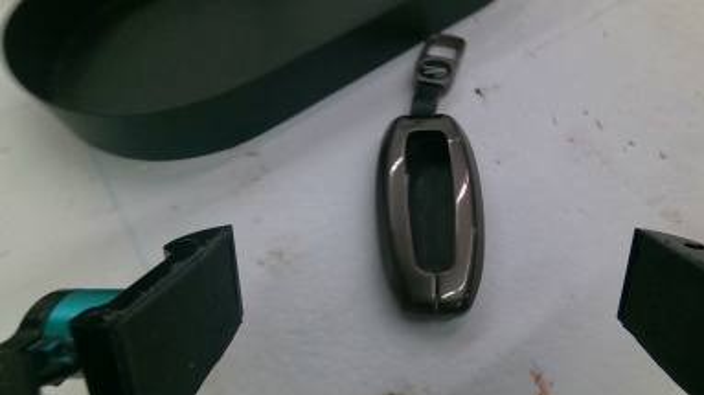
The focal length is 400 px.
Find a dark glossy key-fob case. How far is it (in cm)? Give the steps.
Pixel: (429, 215)
Edges: (380, 219), (480, 213)
Size in the image = √((480 - 380)² + (219 - 213)²) = 100 px
Actual size ≈ 3.8 cm
Depth = focal length · actual size / size in the image = 400 · 3.8 / 100 = 15.2 cm
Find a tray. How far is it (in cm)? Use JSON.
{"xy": [138, 74], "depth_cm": 21.3}
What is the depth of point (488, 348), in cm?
14.3
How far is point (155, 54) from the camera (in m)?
0.220
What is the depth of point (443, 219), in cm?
15.2
